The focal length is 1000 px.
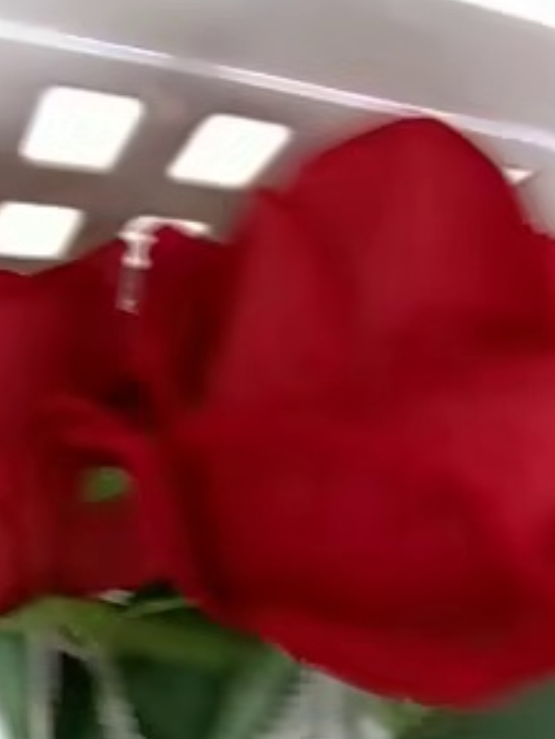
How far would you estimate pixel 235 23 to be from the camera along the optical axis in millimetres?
130

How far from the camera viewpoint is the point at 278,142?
158mm

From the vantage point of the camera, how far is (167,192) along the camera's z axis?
166 mm

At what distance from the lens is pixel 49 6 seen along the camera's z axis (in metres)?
0.13

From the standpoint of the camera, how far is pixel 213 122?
0.495 feet

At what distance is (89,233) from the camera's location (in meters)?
0.17

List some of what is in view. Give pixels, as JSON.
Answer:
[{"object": "red flowers", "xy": [394, 414]}]

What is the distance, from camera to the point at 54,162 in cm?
15.6

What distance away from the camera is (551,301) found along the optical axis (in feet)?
0.39
